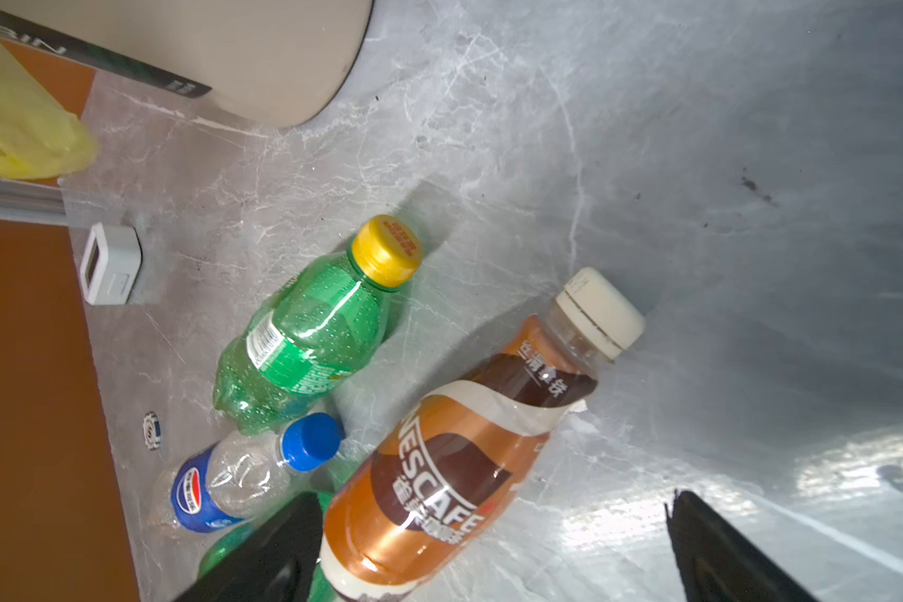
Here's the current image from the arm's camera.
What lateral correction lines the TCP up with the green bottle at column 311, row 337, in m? left by 0.084 m
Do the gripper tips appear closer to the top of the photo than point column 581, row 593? yes
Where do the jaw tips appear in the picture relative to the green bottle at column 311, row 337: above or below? below
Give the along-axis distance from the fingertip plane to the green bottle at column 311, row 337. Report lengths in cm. 8.2 cm
